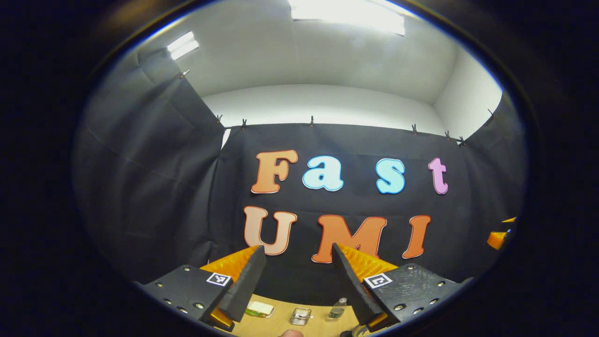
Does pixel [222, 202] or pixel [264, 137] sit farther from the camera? My answer is pixel [264, 137].
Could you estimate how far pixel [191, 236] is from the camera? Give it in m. Looks like 0.617m.
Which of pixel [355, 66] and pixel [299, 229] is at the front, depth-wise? Pixel [299, 229], I think.
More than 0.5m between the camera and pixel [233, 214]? yes
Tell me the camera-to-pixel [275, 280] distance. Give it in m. Estimated at 0.616m.
